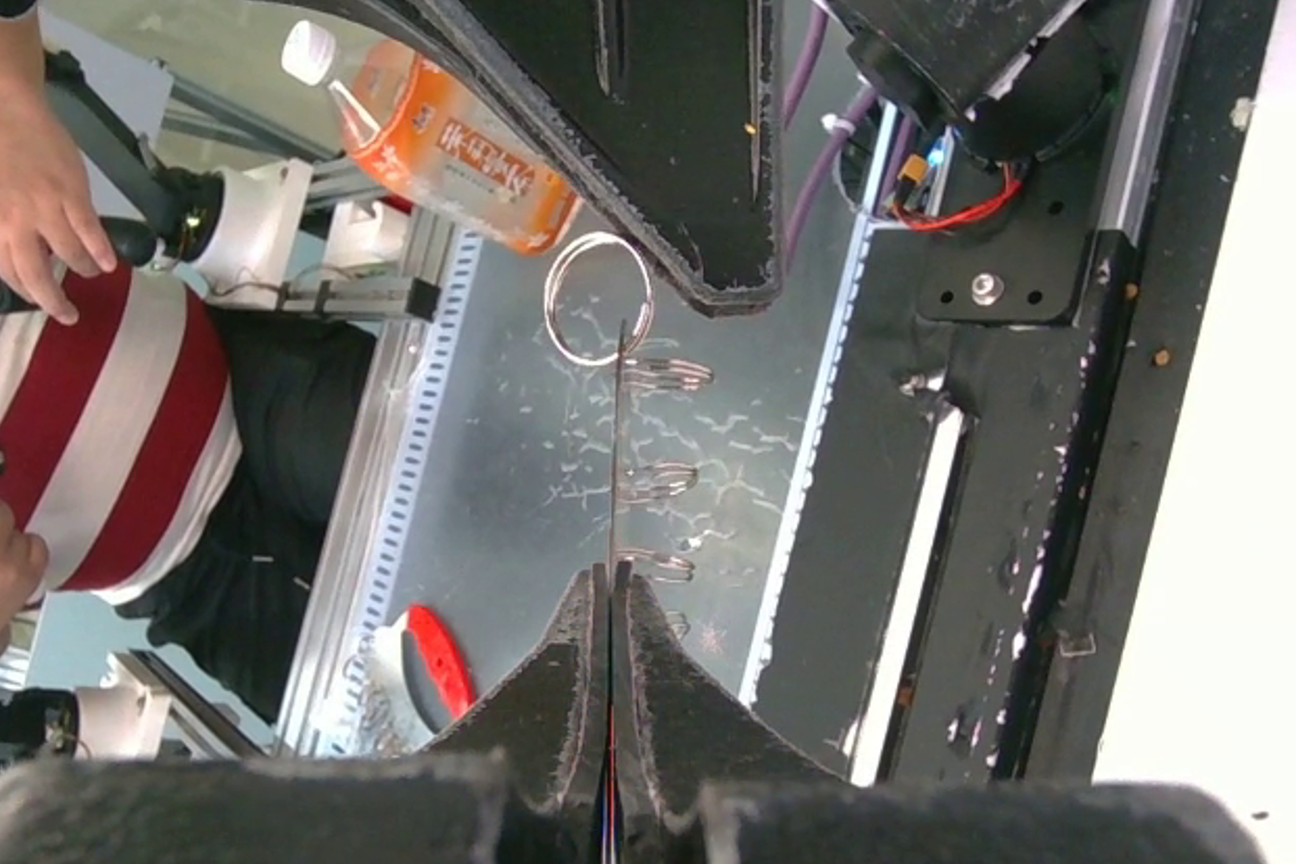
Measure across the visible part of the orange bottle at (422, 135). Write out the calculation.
Real size ≈ 19.6 cm
Opposite edges: (290, 36), (557, 236)
Size in the image = √((557 - 290)² + (236 - 36)²) = 334 px
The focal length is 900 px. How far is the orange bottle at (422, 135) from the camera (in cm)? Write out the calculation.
Depth = focal length × real size / size in the image = 900 × 19.6 / 334 = 52.8 cm
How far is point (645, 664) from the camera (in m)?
0.10
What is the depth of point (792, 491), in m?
0.45
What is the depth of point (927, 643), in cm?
39.4
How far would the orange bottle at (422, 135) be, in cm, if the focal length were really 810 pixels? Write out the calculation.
Depth = focal length × real size / size in the image = 810 × 19.6 / 334 = 47.5 cm
